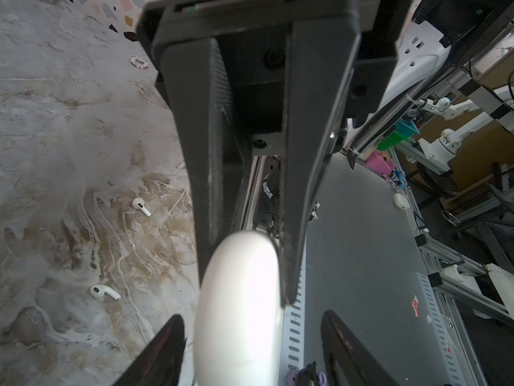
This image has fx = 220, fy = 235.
(1) The white earbud at (98, 290) right of the gripper?
A. Yes
B. No
Solution: B
(2) Range to the white earbud at (98, 290)?
A. 131 millimeters
B. 917 millimeters
C. 480 millimeters
D. 251 millimeters
Solution: D
